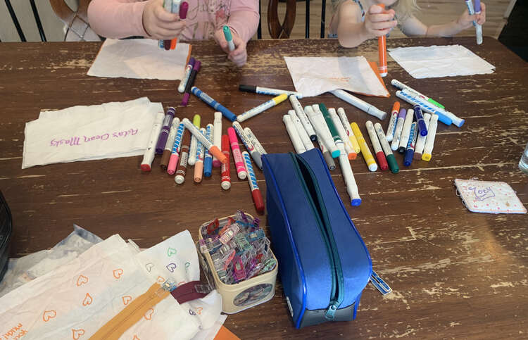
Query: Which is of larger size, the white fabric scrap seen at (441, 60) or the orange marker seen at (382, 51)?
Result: It'd be the white fabric scrap.
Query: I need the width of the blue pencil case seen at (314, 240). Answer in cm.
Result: That'd be about 7.9 cm.
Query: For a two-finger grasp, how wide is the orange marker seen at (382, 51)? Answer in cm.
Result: It's about 1.3 cm across.
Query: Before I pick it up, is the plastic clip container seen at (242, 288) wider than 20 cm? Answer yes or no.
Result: no
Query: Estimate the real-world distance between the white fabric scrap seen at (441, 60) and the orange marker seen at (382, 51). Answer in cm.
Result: My estimate is 14.6 cm.
